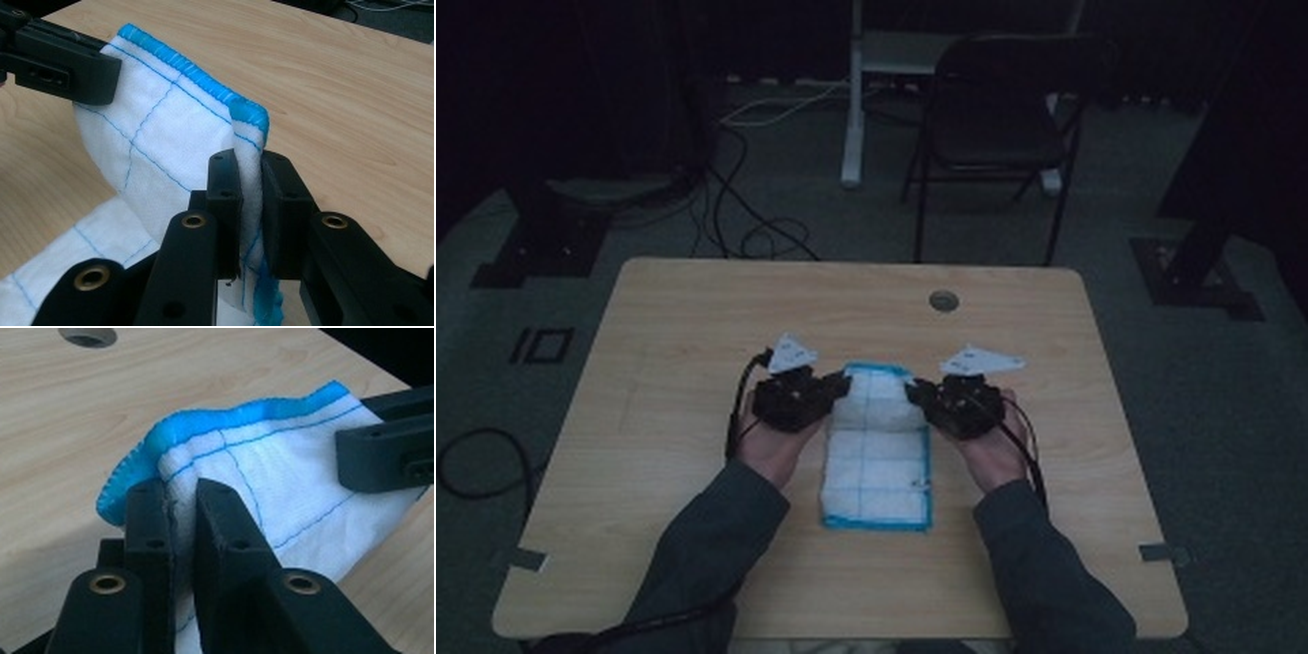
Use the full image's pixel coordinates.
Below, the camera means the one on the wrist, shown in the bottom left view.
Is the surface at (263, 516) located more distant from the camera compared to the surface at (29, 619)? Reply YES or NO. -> NO
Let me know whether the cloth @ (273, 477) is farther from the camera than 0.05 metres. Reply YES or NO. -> YES
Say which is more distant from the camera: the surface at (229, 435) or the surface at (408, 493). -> The surface at (408, 493)
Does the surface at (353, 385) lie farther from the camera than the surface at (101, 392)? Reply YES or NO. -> YES
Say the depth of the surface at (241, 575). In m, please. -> Roughly 0.076 metres
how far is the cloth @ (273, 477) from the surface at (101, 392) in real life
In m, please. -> Roughly 0.220 metres
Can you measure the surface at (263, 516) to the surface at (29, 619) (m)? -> Roughly 0.126 metres
